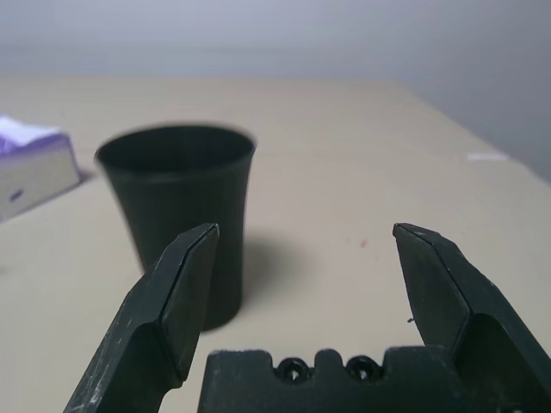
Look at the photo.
| point (531, 369)/point (272, 351) closer to camera | Point (531, 369). |
| point (176, 322) z distance from camera | 8.3 cm. |
| viewer distance to point (100, 130) | 56.9 cm. |
| closer one (point (98, 372), point (240, 50)) | Point (98, 372). |
| point (430, 281) depth from viewpoint | 9.5 cm. |
| estimated 3D distance, point (100, 130) to point (176, 322) | 57.5 cm. |
| Euclidean point (98, 372)–point (240, 50) | 100.8 cm. |
| spatial distance point (430, 281) to point (531, 369) | 3.4 cm. |
